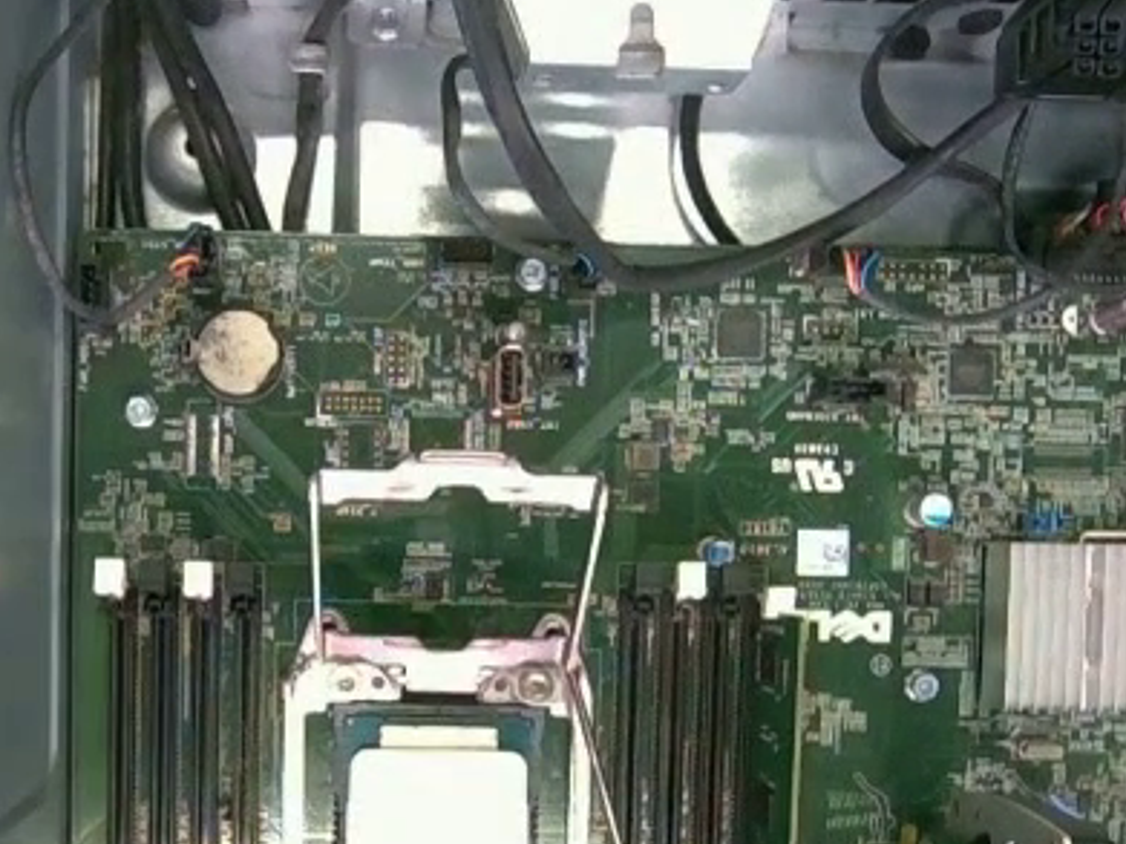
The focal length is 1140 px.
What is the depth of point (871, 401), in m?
0.279
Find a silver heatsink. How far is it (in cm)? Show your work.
Pixel: (1087, 614)
Edge pixels: (1081, 714), (1086, 544)
Size in pixels = √((1086 − 1081)² + (714 − 544)²) = 170 px
Actual size ≈ 4.2 cm
Distance from the camera = focal length × actual size / size in pixels = 1140 × 4.2 / 170 = 28.2 cm
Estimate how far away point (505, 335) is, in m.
0.273
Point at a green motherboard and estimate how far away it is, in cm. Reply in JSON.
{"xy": [845, 491], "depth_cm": 28.6}
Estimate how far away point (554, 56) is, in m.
0.199
